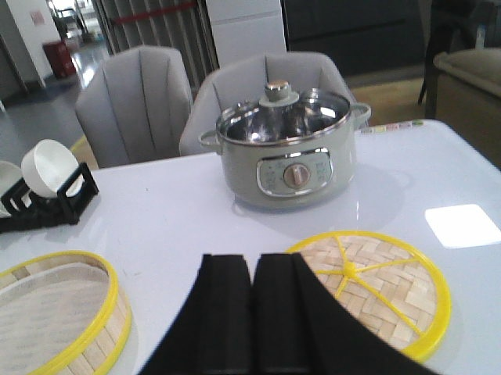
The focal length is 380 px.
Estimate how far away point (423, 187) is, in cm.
66.3
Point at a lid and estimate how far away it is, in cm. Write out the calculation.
Location: (286, 116)
Endpoints: (219, 118), (349, 104)
Apparent size = √((349 - 219)² + (118 - 104)²) = 131 px
Actual size ≈ 23.2 cm
Distance from the camera = focal length × actual size / apparent size = 380 × 23.2 / 131 = 67.3 cm
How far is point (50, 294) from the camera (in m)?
0.541
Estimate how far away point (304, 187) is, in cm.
60.9
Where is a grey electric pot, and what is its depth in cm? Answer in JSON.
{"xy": [284, 146], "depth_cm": 58.4}
